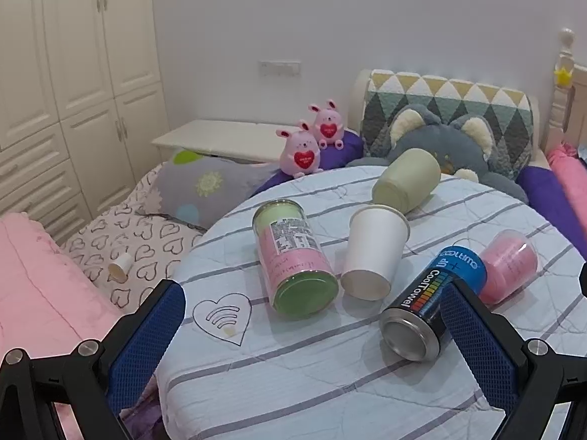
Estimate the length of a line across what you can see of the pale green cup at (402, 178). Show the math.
True size ≈ 7.2 cm
Edges: (389, 165), (424, 200)
Size in the image = √((424 - 389)² + (200 - 165)²) = 49 px
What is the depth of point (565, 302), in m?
0.252
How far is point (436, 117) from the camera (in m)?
0.944
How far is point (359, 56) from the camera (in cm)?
122.4
